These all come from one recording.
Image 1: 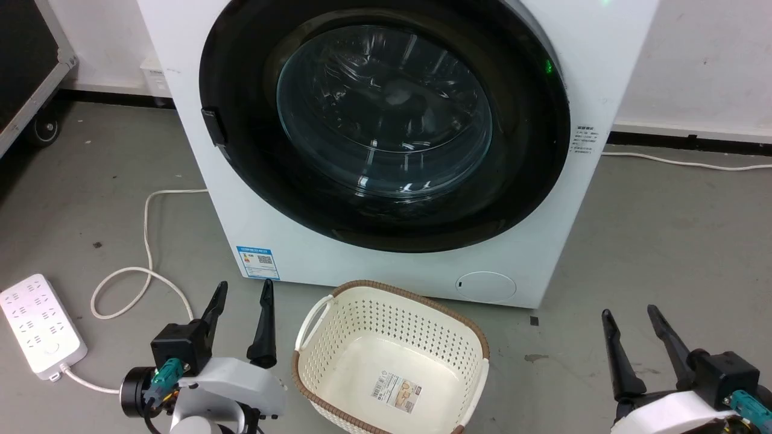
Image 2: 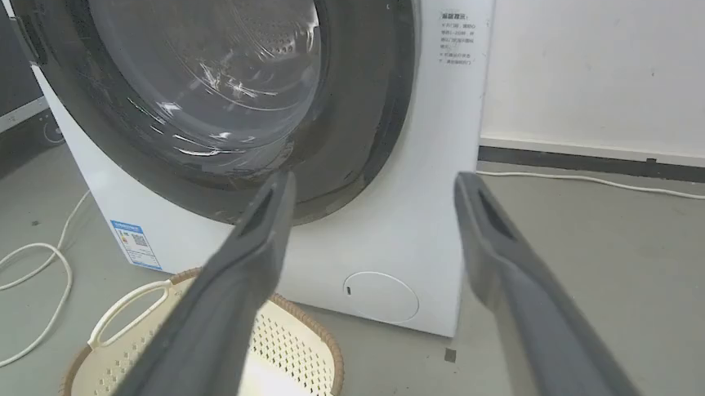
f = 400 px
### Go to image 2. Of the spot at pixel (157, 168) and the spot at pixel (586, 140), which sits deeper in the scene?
the spot at pixel (586, 140)

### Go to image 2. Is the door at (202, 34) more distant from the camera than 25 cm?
yes

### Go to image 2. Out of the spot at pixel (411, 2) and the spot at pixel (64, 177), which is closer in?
the spot at pixel (411, 2)

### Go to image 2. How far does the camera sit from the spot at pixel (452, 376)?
approx. 60 cm

